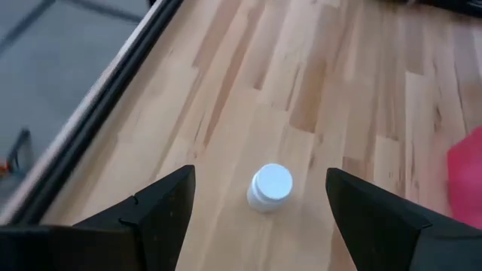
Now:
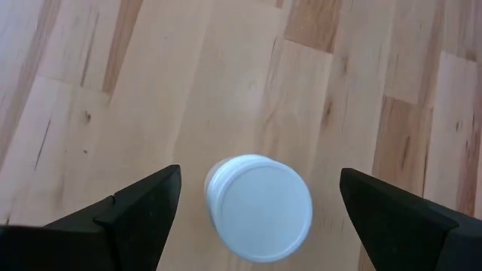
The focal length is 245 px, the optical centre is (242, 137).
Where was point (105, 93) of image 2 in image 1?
[204, 146]
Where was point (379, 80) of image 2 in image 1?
[341, 147]
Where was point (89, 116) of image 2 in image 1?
[196, 155]
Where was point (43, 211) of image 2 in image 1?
hidden
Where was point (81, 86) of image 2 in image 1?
[194, 141]
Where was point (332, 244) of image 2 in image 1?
[315, 232]
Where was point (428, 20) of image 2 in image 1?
[367, 119]
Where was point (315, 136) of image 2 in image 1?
[304, 173]
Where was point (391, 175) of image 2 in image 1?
hidden
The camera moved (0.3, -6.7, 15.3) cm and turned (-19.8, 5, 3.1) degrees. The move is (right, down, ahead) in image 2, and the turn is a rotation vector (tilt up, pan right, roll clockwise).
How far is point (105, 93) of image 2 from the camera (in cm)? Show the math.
Same point in image 1: (204, 146)
Lens distortion: small
With the camera's turn undone = (204, 146) rotated by (19.8, -5, -3.1) degrees = (177, 61)
Disparity in x = 177 - 105 = 72 px
Pixels from centre = 177 - 242 = -65 px
Depth = (focal length * move right - pixels from centre * move ahead) / disparity = (245 * 0.3 - (-65) * 15.3) / 72 = (73.5 - (-994.5)) / 72 = 1068 / 72 = 14.8 cm
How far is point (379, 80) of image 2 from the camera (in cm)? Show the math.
Same point in image 1: (341, 147)
Lens distortion: small
With the camera's turn undone = (341, 147) rotated by (19.8, -5, -3.1) degrees = (319, 56)
Disparity in x = 319 - 379 = -60 px
Pixels from centre = 319 - 242 = 77 px
Depth = (focal length * move right - pixels from centre * move ahead) / disparity = (245 * 0.3 - 77 * 15.3) / (-60) = (73.5 - 1178.1) / (-60) = -1104.6 / (-60) = 18.4 cm
